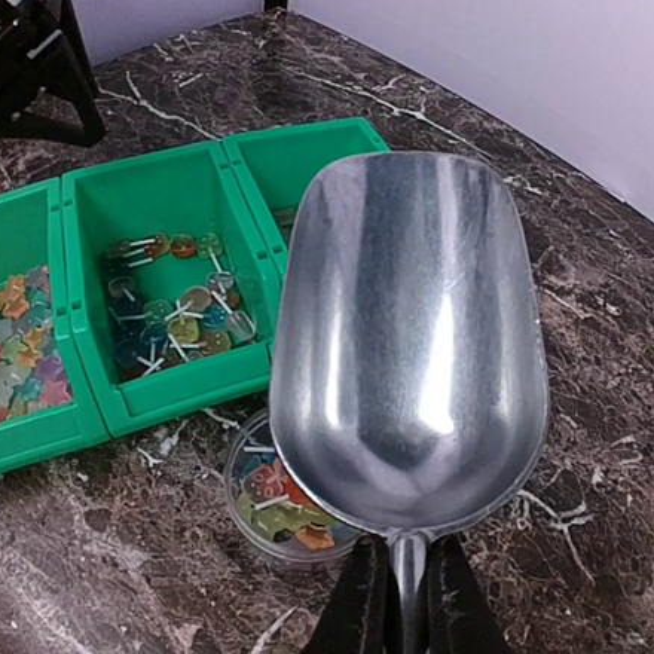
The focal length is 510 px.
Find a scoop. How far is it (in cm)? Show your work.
Location: (409, 387)
Edge pixels: (271, 394), (545, 411)
Apparent size = √((545 − 271)² + (411 − 394)²) = 275 px
True size ≈ 5.8 cm
Distance = focal length × true size ÷ apparent size = 510 × 5.8 ÷ 275 = 10.8 cm
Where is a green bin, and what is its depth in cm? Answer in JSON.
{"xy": [3, 237], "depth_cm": 28.8}
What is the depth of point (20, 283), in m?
0.31
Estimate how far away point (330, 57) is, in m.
0.62
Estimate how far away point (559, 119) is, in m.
0.57
